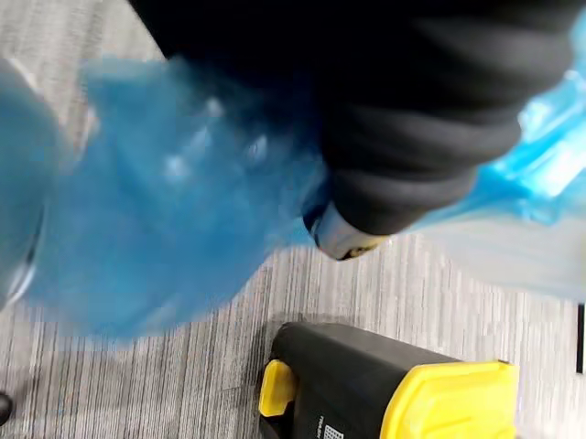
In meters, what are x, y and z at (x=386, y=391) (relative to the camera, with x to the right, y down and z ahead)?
(0.117, 0.225, 0.375)

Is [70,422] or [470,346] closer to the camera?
[70,422]

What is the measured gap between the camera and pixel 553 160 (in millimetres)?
78

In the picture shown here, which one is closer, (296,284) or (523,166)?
(523,166)

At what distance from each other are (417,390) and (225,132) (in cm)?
39.1

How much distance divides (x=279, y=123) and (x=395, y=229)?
45 mm

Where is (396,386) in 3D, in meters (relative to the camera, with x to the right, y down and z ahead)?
(0.129, 0.215, 0.372)

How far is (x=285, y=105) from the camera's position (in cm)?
7.8

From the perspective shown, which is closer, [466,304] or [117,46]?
[117,46]

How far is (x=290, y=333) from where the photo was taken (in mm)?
645

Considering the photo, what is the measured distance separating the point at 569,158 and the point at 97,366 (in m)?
0.65

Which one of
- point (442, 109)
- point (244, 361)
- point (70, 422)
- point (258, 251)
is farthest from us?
point (244, 361)

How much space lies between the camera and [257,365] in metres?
0.66

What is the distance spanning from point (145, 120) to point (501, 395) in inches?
22.32

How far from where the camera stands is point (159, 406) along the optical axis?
54.1 centimetres

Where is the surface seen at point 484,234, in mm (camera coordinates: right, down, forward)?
(68, 3, 102)

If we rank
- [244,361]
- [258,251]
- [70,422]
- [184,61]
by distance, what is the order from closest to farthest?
1. [184,61]
2. [258,251]
3. [70,422]
4. [244,361]

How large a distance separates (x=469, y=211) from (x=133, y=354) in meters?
0.62

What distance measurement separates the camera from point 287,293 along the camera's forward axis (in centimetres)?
71.2

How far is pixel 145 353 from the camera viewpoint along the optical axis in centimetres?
52.9

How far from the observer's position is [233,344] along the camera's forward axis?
62.7 centimetres

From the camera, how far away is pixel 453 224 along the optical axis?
0.10 metres

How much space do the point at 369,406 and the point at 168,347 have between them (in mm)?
397
